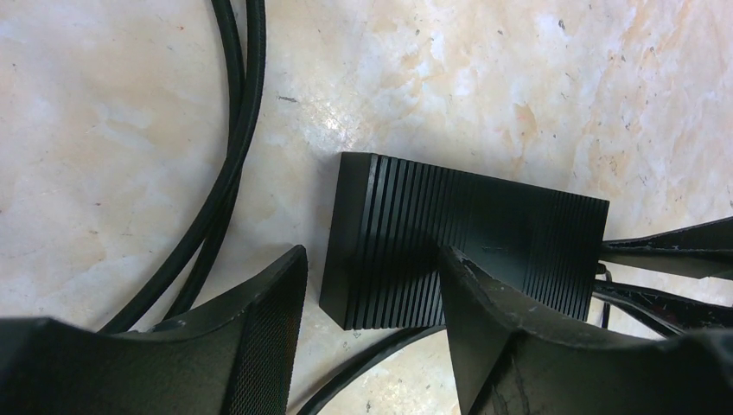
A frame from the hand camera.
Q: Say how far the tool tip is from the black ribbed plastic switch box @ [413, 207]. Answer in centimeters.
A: 2.6
